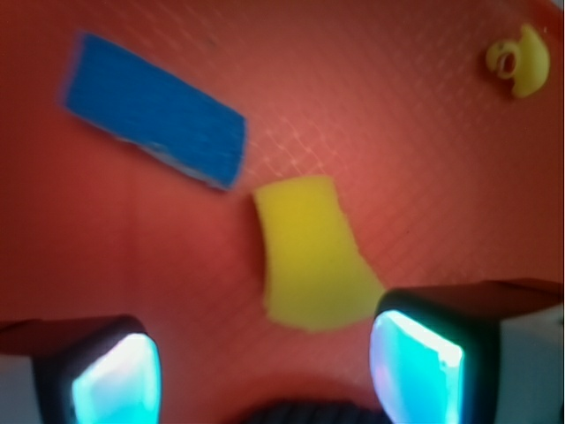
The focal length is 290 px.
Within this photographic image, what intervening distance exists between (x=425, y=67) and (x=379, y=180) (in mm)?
58

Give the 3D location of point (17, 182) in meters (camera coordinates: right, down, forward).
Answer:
(-0.103, -0.014, 0.111)

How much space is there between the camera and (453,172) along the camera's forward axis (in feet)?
0.440

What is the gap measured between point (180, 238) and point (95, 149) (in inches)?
1.93

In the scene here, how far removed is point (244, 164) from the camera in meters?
0.122

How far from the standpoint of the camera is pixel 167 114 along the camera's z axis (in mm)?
101

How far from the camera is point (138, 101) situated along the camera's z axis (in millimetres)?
100

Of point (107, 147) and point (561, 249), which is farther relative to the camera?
point (561, 249)

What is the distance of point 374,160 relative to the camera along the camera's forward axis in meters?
0.129

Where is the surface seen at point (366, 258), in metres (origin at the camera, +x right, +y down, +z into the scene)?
(0.045, 0.019, 0.131)

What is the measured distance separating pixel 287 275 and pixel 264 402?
0.072 meters

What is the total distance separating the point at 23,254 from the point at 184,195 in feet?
0.236

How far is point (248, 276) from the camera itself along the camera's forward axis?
0.124m

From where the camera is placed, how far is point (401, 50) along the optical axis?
0.127 metres

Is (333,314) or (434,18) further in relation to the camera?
(434,18)

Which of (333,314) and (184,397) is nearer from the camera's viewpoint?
(333,314)

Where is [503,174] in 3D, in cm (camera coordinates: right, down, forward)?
(11.8, -2.1, 13.8)

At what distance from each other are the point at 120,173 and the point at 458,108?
0.508 feet

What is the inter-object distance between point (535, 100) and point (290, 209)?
152 mm

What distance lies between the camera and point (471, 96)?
0.133 m

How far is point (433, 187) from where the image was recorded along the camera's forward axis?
0.133 meters
